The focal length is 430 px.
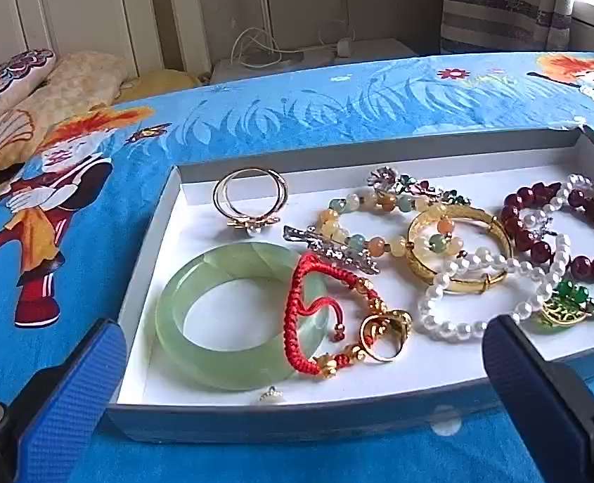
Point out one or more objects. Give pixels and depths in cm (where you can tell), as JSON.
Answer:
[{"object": "gold bangle", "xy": [454, 259]}, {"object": "gold double ring", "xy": [250, 192]}, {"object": "dark red bead bracelet", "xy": [588, 231]}, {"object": "pearl necklace", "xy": [475, 294]}, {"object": "shallow grey tray", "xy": [306, 419], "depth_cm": 14.1}, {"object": "red cord bracelet", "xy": [306, 301]}]

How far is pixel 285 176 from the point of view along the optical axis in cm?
27.5

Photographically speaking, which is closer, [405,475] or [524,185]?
[405,475]

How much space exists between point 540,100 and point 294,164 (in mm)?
281

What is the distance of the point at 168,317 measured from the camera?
183mm

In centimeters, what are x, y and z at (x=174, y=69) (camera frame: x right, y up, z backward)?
(-33.7, 46.3, -108.4)

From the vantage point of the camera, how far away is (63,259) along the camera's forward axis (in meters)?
0.257

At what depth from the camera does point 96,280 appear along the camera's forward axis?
0.786 ft

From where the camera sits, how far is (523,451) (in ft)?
0.449

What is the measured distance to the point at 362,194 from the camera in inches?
10.45

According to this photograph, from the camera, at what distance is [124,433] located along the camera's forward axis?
162mm

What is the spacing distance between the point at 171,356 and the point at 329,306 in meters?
0.071

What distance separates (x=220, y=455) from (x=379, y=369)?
0.243 feet

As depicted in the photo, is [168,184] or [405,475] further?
[168,184]

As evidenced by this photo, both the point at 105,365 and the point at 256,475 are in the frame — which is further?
the point at 256,475

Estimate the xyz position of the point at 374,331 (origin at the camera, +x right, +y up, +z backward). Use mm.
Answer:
(34, -40, -186)

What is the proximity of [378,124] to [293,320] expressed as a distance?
24.4 cm

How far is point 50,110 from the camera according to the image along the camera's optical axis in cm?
76.0
